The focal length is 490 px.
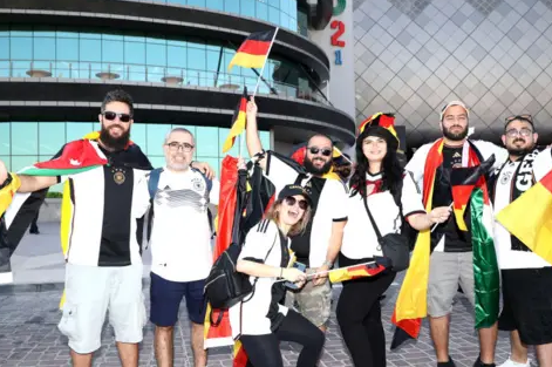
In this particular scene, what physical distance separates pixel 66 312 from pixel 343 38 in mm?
35253

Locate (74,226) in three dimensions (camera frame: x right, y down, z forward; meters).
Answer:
(-1.57, 0.34, 3.82)

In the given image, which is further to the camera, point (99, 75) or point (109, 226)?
point (99, 75)

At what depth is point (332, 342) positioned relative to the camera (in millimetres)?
5654

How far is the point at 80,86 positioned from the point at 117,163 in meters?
23.3

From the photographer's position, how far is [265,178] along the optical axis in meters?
4.41

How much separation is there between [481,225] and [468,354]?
1.76 meters

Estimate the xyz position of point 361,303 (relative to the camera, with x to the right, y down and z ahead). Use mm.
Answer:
(670, 935, 3780)

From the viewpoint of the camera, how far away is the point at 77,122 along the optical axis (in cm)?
2729

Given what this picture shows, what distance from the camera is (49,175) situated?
3.80 meters

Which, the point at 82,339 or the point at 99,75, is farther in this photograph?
the point at 99,75

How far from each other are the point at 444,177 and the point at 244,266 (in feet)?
6.74

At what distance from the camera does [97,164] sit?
12.7 ft

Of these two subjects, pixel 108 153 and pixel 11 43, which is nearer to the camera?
pixel 108 153

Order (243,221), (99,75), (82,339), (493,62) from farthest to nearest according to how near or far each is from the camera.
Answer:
(493,62) > (99,75) > (243,221) > (82,339)

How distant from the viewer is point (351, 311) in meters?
3.77

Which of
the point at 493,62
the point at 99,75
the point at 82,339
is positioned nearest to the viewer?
the point at 82,339

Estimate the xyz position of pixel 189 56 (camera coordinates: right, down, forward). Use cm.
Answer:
(-488, -711, 2804)

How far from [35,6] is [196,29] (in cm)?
795

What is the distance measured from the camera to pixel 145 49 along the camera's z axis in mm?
27314

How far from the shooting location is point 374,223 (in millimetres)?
3796

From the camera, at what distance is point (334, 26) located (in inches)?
1404

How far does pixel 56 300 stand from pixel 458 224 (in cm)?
676
